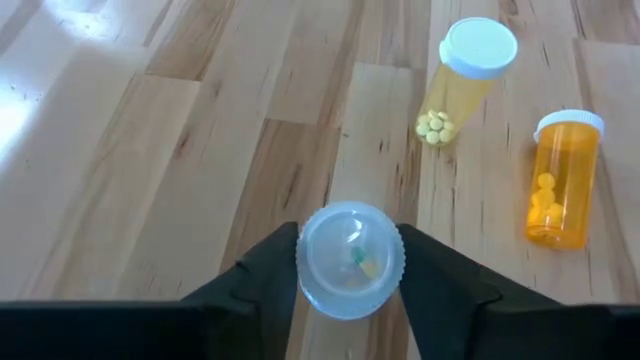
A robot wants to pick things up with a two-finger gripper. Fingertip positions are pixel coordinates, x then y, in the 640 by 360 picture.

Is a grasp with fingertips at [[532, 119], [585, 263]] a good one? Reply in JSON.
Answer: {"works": true}

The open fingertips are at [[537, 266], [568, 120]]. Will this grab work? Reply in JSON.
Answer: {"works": true}

